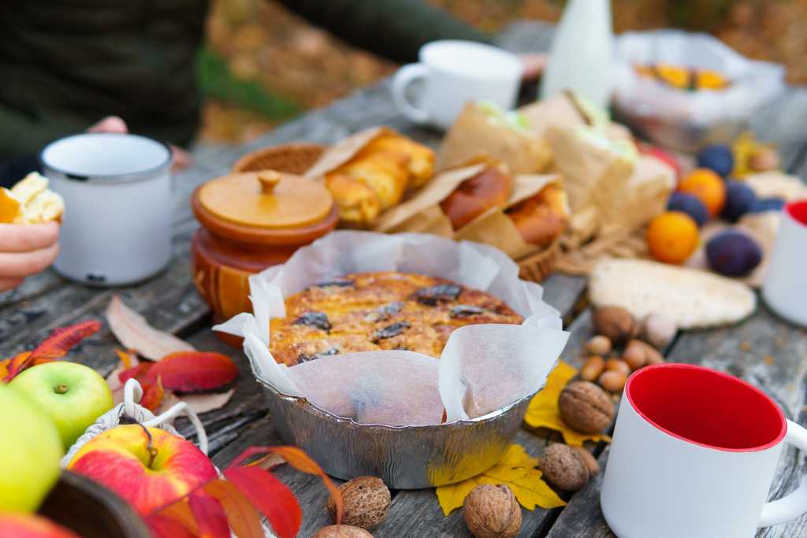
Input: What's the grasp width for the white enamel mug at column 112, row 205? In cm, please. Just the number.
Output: 7.6
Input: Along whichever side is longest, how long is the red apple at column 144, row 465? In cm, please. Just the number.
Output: 7.5
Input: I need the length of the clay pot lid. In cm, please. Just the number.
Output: 9.1
